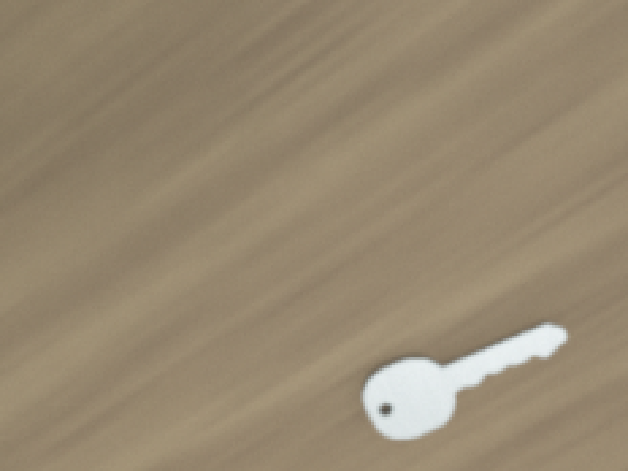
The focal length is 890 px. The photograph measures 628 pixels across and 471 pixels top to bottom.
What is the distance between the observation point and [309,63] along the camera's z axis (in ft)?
0.642

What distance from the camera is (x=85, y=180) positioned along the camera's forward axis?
200 mm

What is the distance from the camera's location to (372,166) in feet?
0.672

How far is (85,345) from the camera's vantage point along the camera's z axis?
21.4cm

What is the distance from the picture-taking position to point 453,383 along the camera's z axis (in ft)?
0.728

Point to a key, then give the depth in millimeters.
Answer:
(434,383), 221 millimeters

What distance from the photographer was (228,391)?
0.726 ft

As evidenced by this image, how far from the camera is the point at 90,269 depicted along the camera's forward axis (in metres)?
0.207

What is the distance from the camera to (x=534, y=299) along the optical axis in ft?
0.720
